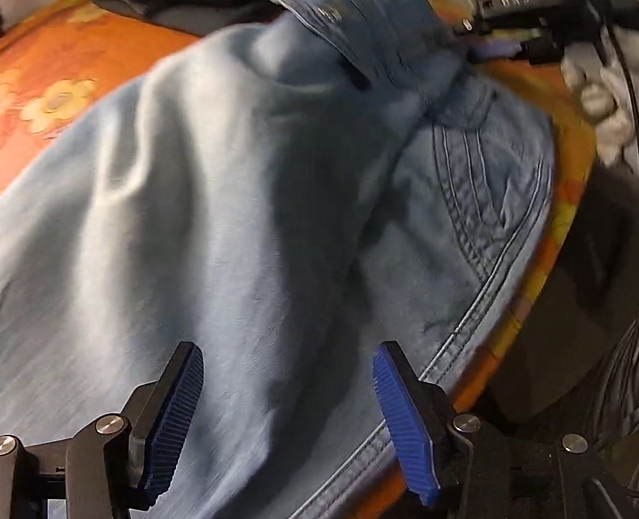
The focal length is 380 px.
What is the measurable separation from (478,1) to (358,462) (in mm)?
298

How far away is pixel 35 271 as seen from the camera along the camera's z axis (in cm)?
15.3

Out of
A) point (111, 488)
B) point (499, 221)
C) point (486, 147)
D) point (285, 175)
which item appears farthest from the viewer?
point (486, 147)

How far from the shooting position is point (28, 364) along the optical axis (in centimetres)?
13.8

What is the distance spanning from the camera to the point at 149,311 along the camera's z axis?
15.9 centimetres

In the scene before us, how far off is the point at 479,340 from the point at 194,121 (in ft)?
0.618

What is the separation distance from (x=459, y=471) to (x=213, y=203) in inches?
6.05

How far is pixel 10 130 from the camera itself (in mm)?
225

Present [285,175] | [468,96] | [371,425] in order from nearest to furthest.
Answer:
[371,425], [285,175], [468,96]

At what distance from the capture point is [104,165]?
18.3 cm

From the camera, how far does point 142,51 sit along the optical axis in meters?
0.284

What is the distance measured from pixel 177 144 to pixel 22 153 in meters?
0.152

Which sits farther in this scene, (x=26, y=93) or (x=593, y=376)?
(x=593, y=376)

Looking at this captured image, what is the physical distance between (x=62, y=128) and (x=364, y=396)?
0.277 meters

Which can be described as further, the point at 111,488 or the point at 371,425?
the point at 371,425

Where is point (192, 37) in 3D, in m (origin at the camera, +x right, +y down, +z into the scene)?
(-0.116, -0.209, 0.299)

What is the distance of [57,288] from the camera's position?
15.4 centimetres

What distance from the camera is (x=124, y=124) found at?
0.189 metres

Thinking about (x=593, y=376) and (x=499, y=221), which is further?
(x=593, y=376)

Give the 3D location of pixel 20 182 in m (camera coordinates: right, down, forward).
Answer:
(-0.171, -0.044, 0.166)

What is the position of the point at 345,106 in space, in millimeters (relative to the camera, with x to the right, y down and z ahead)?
(17, -89, 210)

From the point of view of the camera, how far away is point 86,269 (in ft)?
0.530

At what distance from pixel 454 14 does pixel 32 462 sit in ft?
1.831
